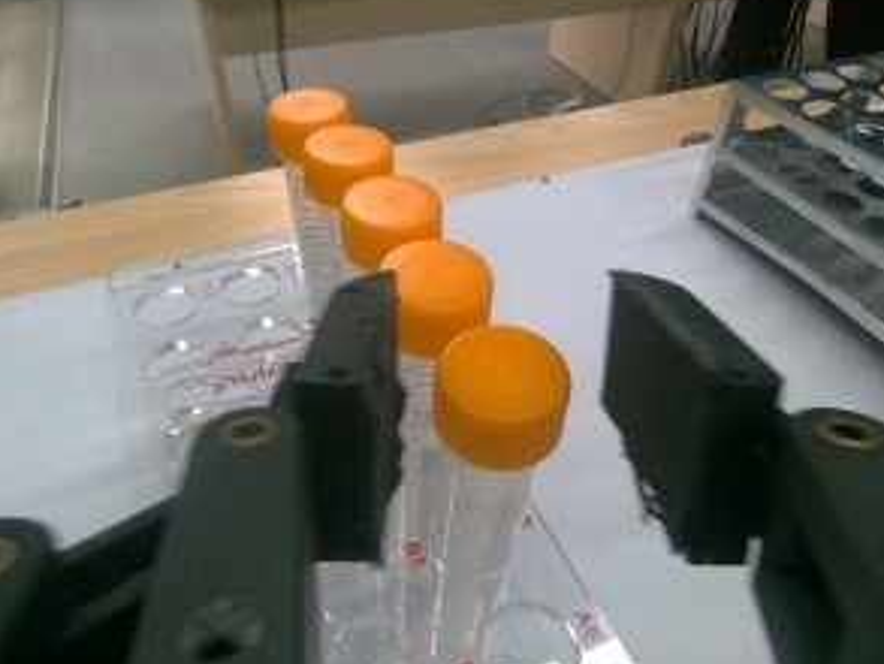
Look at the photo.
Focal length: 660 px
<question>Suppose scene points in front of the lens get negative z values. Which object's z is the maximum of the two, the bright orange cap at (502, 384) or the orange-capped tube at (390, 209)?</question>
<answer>The bright orange cap</answer>
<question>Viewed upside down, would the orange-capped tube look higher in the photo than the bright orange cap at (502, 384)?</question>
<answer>No</answer>
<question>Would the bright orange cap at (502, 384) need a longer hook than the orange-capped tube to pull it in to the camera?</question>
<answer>No</answer>
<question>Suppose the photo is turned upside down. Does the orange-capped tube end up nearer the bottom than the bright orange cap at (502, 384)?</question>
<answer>Yes</answer>
